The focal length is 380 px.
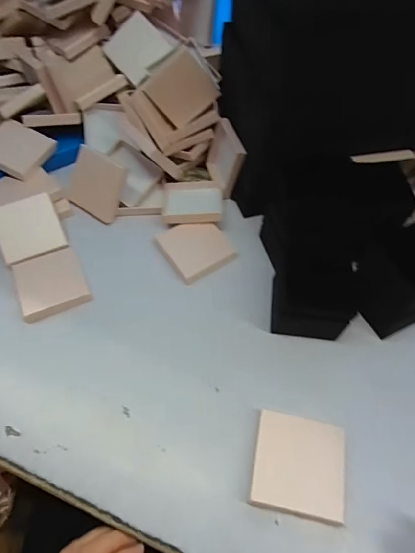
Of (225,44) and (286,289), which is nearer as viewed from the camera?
(286,289)

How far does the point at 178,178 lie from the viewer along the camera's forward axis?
20.75 inches

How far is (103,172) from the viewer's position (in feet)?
1.558

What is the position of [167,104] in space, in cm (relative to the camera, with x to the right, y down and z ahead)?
(-5.4, -23.1, 51.0)

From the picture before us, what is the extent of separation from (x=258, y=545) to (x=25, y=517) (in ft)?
1.189

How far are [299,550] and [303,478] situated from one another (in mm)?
54

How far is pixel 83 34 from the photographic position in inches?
21.94

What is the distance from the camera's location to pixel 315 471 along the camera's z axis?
0.332 meters

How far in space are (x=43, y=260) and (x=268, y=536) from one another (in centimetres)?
36.9

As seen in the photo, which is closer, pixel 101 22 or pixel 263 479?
pixel 263 479

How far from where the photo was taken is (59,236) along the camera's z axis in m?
0.469

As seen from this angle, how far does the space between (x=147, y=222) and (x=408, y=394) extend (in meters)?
0.361

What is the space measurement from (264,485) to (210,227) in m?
0.290

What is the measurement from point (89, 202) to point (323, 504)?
42.4cm

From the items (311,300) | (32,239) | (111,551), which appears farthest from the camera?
(32,239)

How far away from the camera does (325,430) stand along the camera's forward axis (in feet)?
1.134

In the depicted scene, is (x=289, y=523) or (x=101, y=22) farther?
(x=101, y=22)

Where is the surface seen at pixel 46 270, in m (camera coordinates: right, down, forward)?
(-0.190, -0.007, 0.448)

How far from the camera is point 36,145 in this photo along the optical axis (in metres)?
0.521

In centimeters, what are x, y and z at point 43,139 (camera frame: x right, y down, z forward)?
(-22.7, -19.0, 52.7)

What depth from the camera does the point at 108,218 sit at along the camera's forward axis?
1.625 feet

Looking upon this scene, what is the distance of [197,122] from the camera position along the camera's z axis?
1.675ft

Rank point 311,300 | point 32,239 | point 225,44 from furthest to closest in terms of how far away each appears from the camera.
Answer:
point 225,44, point 32,239, point 311,300
